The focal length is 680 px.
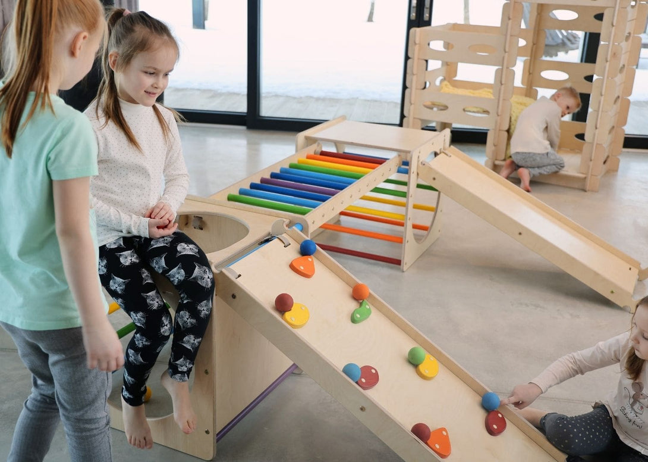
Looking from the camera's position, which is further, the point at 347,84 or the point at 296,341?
the point at 347,84

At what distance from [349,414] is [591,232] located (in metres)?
1.65

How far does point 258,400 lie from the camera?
1922mm

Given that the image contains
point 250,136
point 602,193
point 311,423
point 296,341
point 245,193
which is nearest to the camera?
point 296,341

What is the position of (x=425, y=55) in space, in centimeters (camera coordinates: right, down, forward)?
(61, -105, 410)

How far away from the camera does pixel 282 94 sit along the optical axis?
520 cm

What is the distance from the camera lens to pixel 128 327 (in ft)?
6.56

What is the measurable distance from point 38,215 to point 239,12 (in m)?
4.21

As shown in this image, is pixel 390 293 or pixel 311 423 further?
pixel 390 293

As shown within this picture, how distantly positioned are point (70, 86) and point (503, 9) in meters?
3.31

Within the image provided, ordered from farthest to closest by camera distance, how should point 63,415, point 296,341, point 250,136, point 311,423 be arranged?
point 250,136, point 311,423, point 296,341, point 63,415

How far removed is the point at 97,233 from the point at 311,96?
3.84 meters

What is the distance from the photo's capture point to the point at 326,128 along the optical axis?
123 inches

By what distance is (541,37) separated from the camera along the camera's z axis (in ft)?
14.6

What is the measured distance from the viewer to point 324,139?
2.94m

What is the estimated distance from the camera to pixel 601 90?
12.3 feet

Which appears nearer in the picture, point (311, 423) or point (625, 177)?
point (311, 423)

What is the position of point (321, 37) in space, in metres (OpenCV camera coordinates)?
(-0.02, -1.43, 5.05)

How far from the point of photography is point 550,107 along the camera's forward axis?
3.93 m

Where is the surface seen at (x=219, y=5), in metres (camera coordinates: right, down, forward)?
(-0.77, -1.65, 5.00)

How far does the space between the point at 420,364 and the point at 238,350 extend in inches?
18.4

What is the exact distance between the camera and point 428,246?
10.2ft
